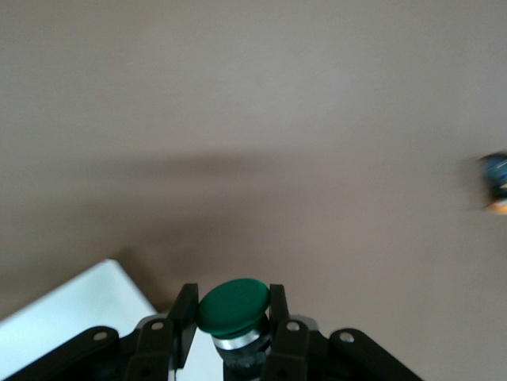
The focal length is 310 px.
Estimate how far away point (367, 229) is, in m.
0.446
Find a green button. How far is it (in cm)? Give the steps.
Location: (231, 309)
Endpoints: (201, 329), (266, 286)
Apparent size = √((266 - 201)² + (329 - 286)²) = 78 px
True size ≈ 3.7 cm
Depth = focal length × true size / apparent size = 310 × 3.7 / 78 = 14.7 cm
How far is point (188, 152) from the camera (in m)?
0.406
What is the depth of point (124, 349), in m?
0.111
